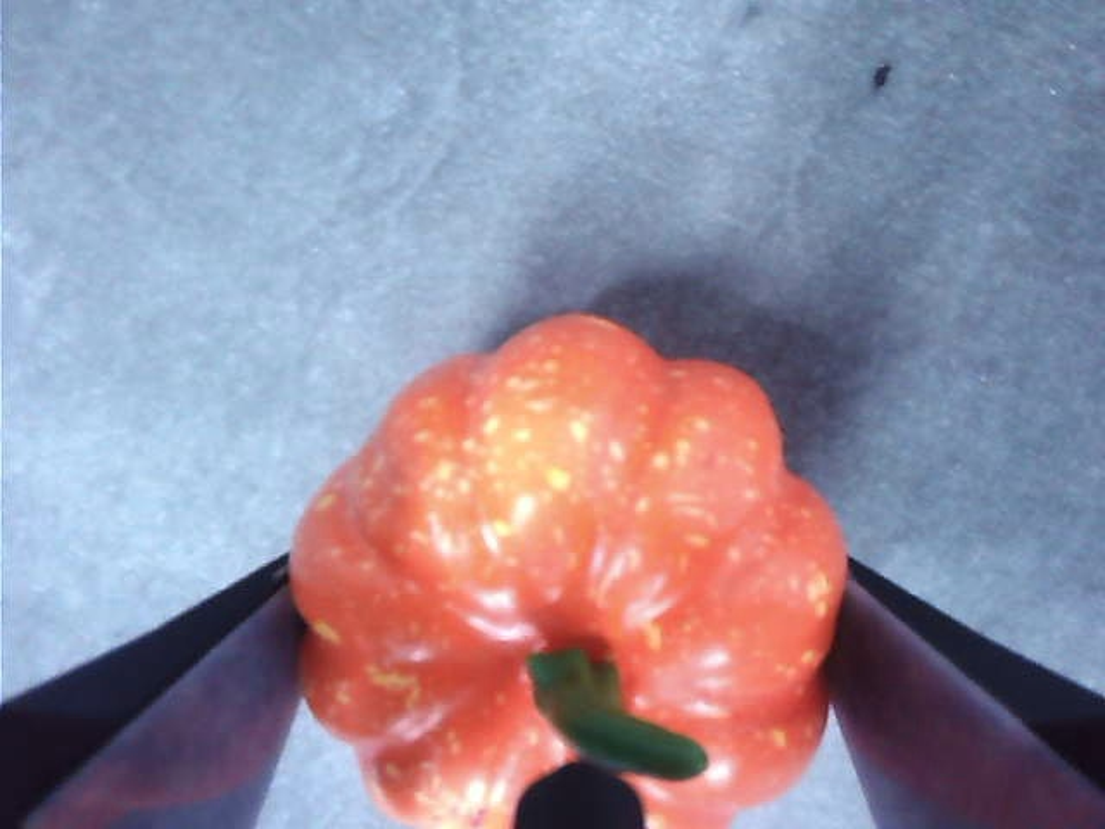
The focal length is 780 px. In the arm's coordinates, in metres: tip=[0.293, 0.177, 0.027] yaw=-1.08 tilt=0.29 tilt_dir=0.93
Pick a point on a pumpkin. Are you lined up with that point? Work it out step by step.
Pumpkin: at (570, 501)
Spot straight below the gripper: (565, 562)
Error right in the image ≈ 0.005 m
Error up in the image ≈ 0.019 m
Image right, in the arm's axes = (cos(yaw), sin(yaw)) = (cos(-1.08), sin(-1.08)) = (0.471, -0.882)
Image up, in the arm's axes = (-sin(yaw), cos(yaw)) = (0.882, 0.471)
Move = error right × image right + error up × image up = 0.005 × (0.471, -0.882) + 0.019 × (0.882, 0.471) = (0.019, 0.005) m
New position = tip + move = (0.293, 0.177) + (0.019, 0.005) = (0.312, 0.182) m
Length of the move = √(0.019² + 0.005²) = 0.01965 m
Lined up (within 0.02 m)? 0.01965 < 0.02, so yes
